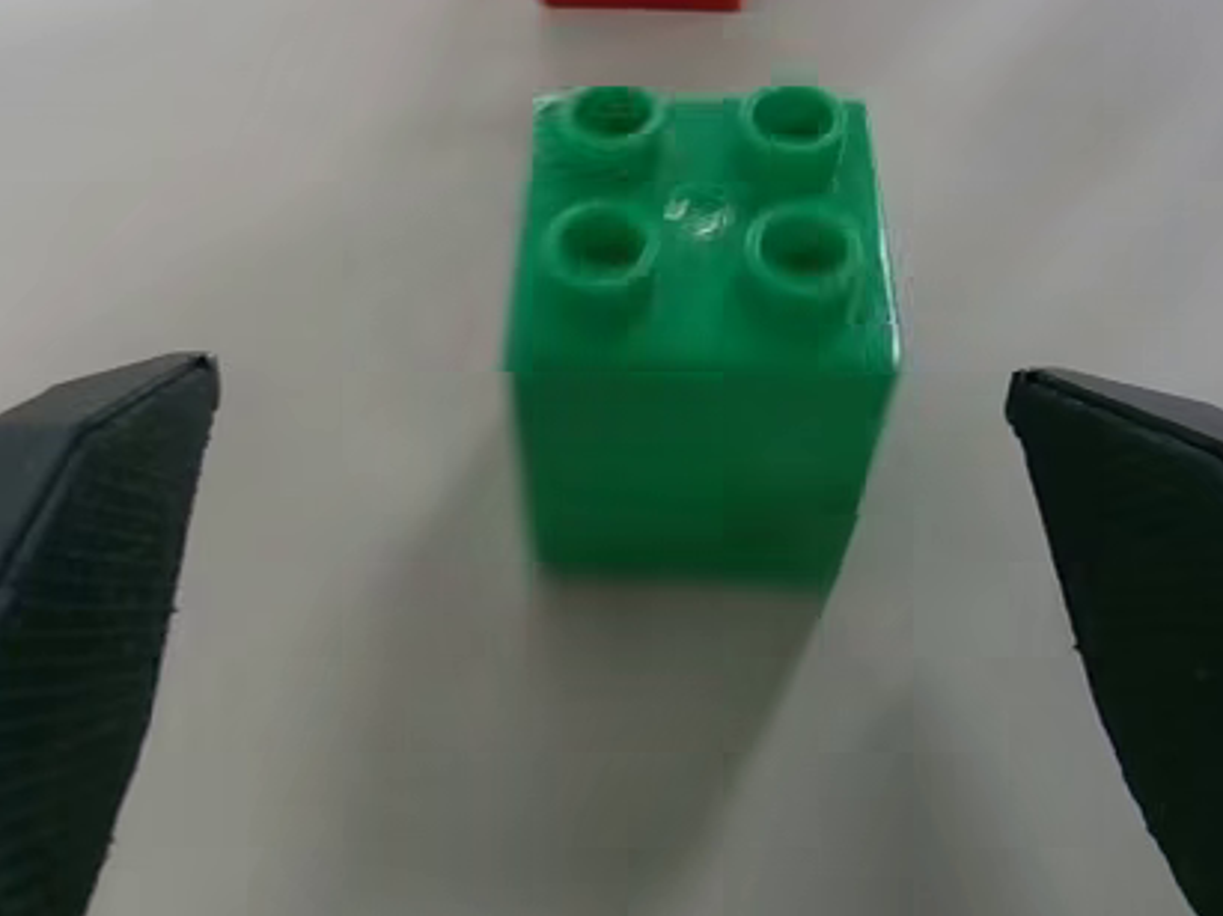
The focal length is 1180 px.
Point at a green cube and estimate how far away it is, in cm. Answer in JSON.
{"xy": [700, 331], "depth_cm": 9.6}
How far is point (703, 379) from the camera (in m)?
0.094
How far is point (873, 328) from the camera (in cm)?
9.4
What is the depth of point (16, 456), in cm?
7.1
